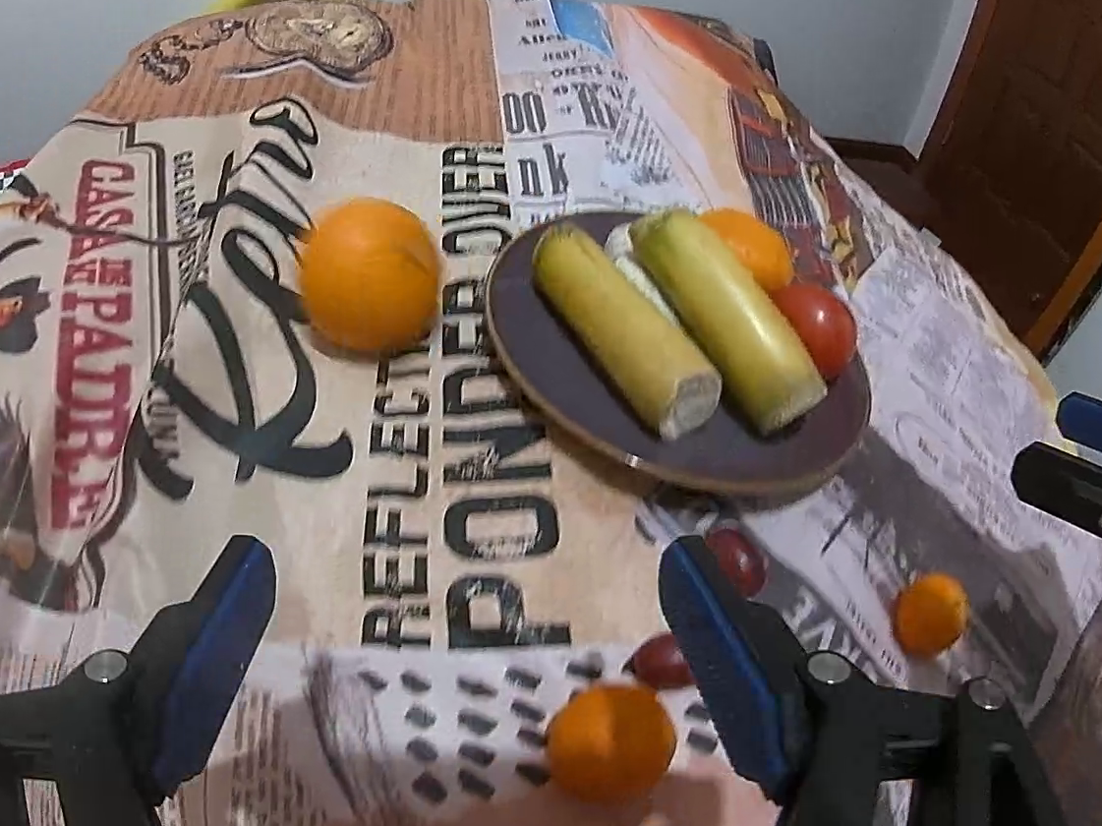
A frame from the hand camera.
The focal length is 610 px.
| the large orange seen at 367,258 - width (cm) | 6 |
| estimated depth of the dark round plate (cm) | 23 |
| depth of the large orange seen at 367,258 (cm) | 24 |
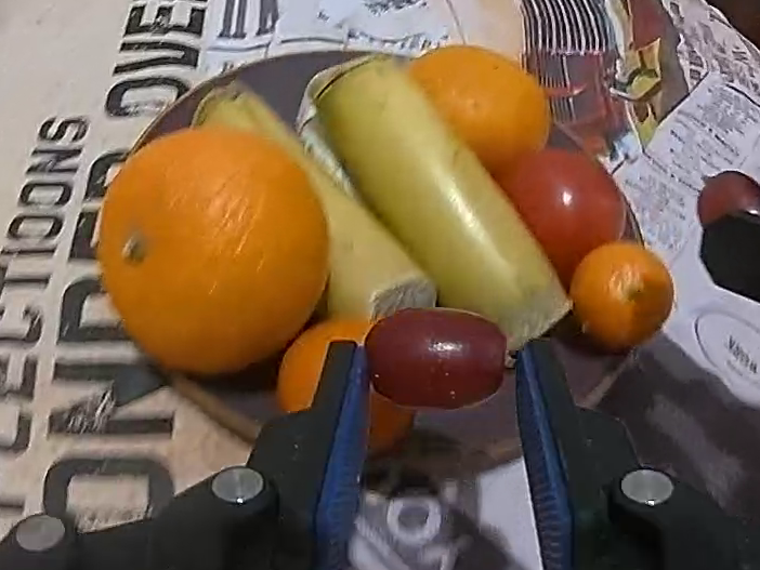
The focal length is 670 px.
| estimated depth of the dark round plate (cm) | 19 |
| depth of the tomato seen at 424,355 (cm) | 12 |
